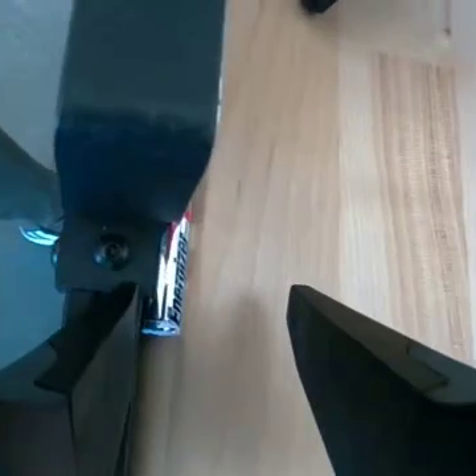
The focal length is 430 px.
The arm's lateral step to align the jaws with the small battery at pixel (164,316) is 13 millimetres left.
